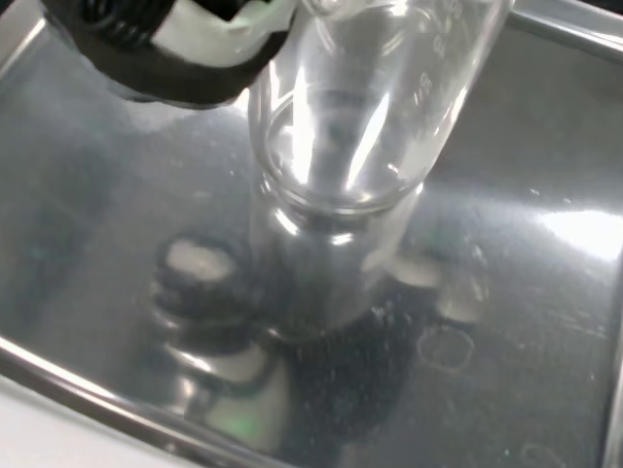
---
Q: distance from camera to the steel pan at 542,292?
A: About 15.8 cm
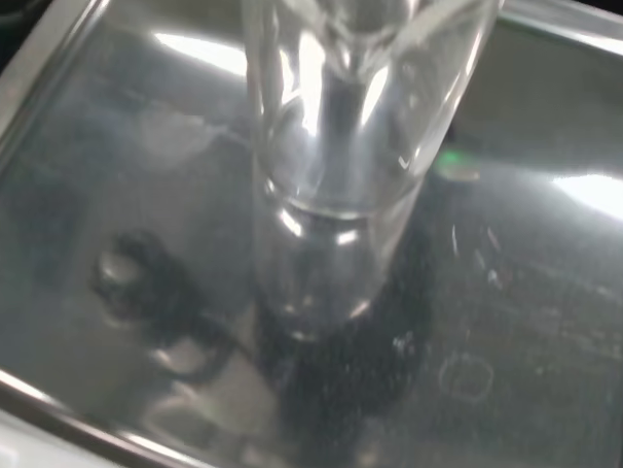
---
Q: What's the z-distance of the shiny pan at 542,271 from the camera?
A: About 16.7 cm
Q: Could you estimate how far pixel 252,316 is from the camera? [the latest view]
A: About 15.8 cm
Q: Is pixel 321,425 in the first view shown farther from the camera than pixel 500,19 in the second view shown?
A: No
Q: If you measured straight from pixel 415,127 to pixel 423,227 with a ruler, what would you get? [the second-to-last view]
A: About 3.0 cm
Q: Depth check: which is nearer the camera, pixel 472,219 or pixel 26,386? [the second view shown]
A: Pixel 26,386
